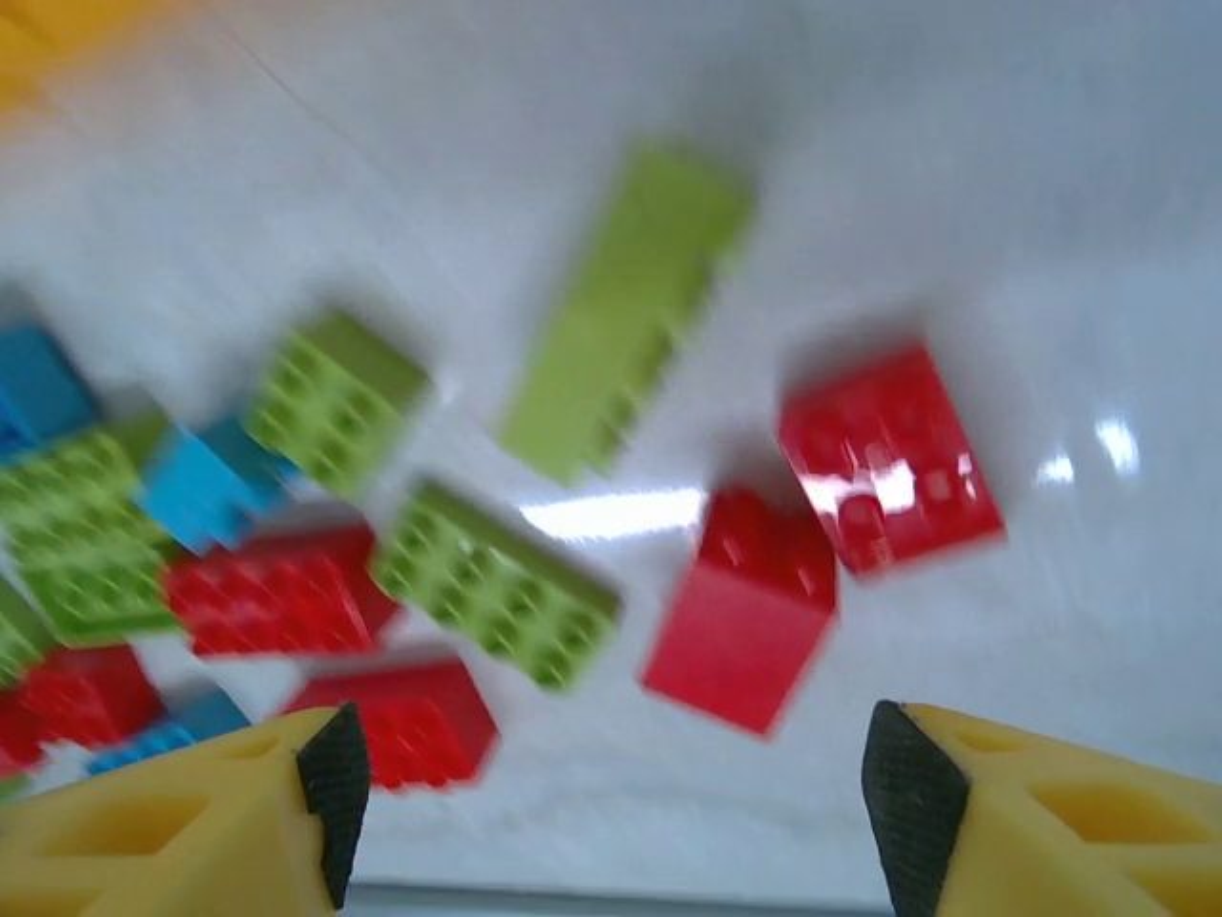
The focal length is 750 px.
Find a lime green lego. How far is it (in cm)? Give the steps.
Pixel: (485, 583)
Opposite edges: (395, 528), (596, 650)
Size in the image = sqrt((596 - 395)^2 + (650 - 528)^2) = 235 px
True size ≈ 6.0 cm
Distance from the camera = focal length * true size / size in the image = 750 * 6.0 / 235 = 19.1 cm
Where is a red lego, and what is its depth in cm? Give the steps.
Pixel: (875, 447)
Opposite edges: (846, 378), (924, 555)
Size in the image = sqrt((924 - 846)^2 + (555 - 378)^2) = 193 px
True size ≈ 3.9 cm
Distance from the camera = focal length * true size / size in the image = 750 * 3.9 / 193 = 15.2 cm
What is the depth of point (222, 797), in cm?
6.7
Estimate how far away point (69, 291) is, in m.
0.203
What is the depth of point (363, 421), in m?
0.169
